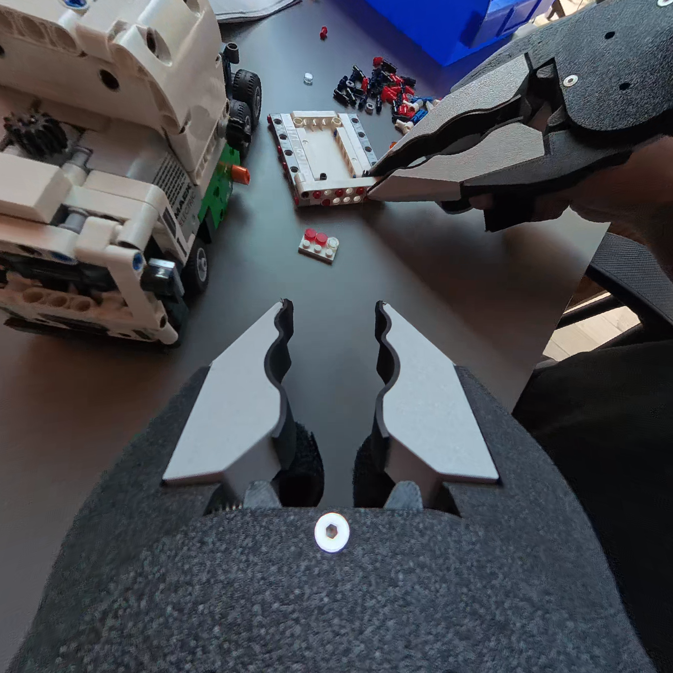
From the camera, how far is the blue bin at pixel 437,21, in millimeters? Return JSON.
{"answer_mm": 285}

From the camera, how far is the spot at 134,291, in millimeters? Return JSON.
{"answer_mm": 97}

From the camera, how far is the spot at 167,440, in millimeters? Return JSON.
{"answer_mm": 70}

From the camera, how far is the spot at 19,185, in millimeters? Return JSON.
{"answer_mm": 79}

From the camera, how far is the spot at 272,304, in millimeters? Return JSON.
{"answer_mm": 172}

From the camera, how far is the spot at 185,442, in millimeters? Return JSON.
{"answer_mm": 69}

